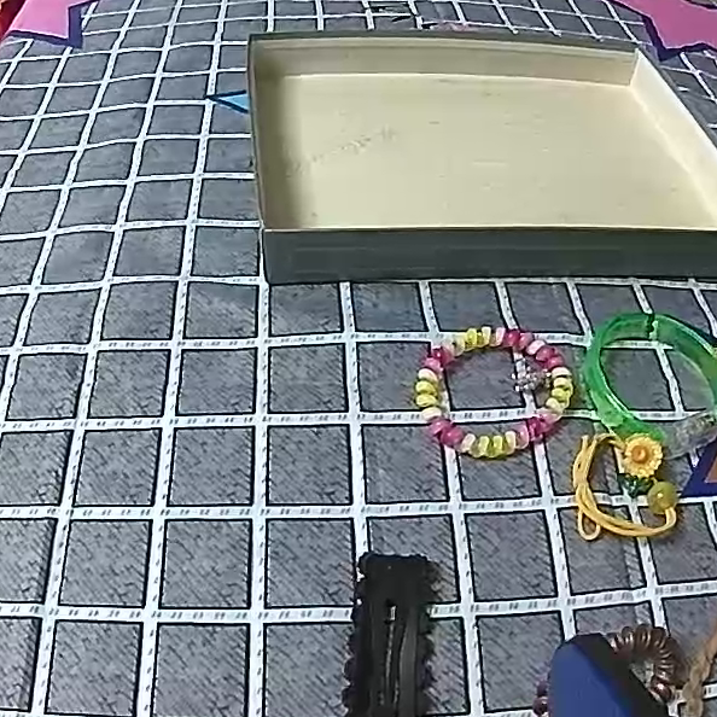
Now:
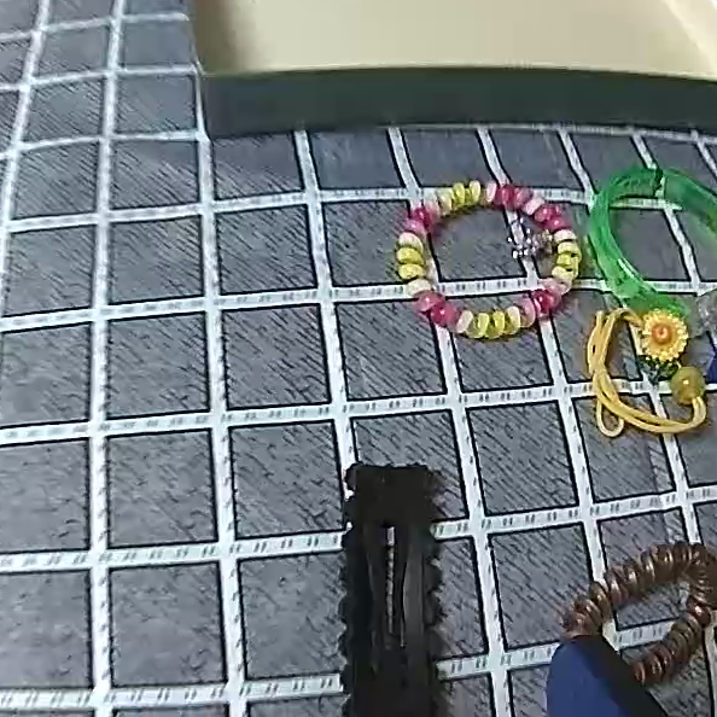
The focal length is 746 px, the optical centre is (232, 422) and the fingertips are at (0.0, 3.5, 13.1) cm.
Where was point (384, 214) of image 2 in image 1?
[408, 353]
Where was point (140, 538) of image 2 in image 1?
[186, 602]
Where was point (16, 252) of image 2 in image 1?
[102, 367]
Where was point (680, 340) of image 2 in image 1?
[655, 460]
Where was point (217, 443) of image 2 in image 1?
[256, 531]
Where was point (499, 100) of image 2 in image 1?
[515, 257]
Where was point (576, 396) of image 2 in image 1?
[561, 506]
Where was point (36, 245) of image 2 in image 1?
[119, 363]
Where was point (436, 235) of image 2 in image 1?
[450, 372]
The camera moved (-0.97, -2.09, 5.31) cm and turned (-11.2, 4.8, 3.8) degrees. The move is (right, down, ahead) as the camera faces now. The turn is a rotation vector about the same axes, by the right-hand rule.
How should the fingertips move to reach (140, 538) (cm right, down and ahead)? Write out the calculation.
Same point in image 1: (186, 602)
Lens distortion: small
Corrected for the turn = (186, 602) rotated by (11.2, -4.8, -3.8) degrees = (132, 458)
Parallax in y = 458 − 538 = -80 px
Pixels from centre = 458 − 422 = 36 px
Depth = (focal length × move down − pixels from centre × move ahead) ÷ parallax = (746 × (-2.09) − 36 × 5.31) ÷ (-80) = (-1559.14 − 191.16) ÷ (-80) = -1750.3 ÷ (-80) = 21.9 cm
Right of the camera = (x − centre x) × depth ÷ focal length = (140 − 232) × 21.9 ÷ 746 = -2.7 cm
Down from the camera = (y − centre y) × depth ÷ focal length = (538 − 422) × 21.9 ÷ 746 = 3.4 cm
Offset = (right, down, depth) − fingertips = (-2.7, 3.4, 21.9) − (0.0, 3.5, 13.1) = (-2.7, -0.1, 8.8) cm
If I closed now, would that point be between the fingertips? no
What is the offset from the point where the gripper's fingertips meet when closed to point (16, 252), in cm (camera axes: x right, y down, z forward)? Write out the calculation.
Same point in image 1: (102, 367)
Lens distortion: too large to triangulate
Depth ≈ 26.9 cm
Right of the camera ≈ -8.2 cm
Down from the camera ≈ -6.4 cm
Offset = (right, down, depth) − fingertips = (-8.2, -6.4, 26.9) − (0.0, 3.5, 13.1) = (-8.2, -9.9, 13.8) cm
If I closed now, would that point be between the fingertips? no
